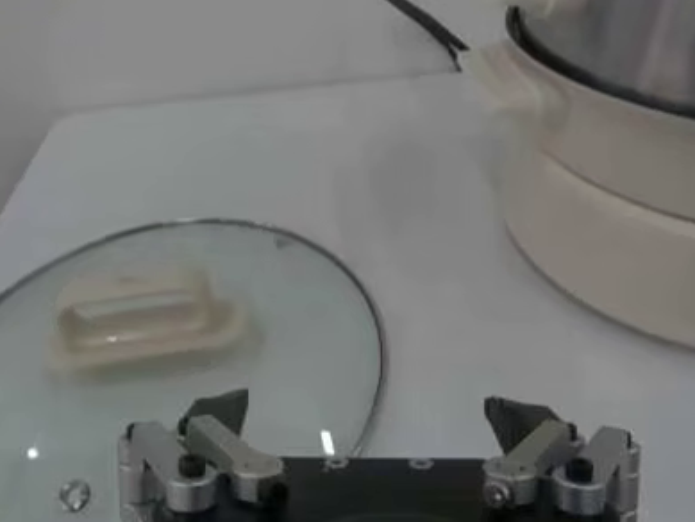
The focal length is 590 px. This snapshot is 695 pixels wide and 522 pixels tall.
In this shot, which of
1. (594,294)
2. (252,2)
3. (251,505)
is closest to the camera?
(251,505)

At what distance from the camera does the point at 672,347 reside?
0.360 meters

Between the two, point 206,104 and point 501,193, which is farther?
point 206,104

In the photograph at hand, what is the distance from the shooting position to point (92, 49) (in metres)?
0.602

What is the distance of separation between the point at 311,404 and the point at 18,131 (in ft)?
1.689

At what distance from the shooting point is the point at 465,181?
507mm

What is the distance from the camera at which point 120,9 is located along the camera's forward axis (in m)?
0.583

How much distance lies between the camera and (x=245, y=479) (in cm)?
15.2

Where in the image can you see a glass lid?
[13, 449]

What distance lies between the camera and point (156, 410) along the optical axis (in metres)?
0.331

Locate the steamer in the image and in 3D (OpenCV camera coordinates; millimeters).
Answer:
(694, 22), at (150, -103, 256)

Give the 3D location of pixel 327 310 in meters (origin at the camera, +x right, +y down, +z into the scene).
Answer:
(-0.013, 0.032, 0.389)

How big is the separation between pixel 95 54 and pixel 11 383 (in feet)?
1.284

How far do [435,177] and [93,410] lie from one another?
0.327 m

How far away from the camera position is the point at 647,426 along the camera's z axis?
31.9 centimetres

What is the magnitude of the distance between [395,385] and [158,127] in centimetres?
40.0

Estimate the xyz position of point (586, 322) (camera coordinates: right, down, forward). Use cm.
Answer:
(15.4, 4.0, 37.9)

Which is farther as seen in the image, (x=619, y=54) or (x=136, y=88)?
(x=136, y=88)

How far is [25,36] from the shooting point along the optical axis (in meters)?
0.585
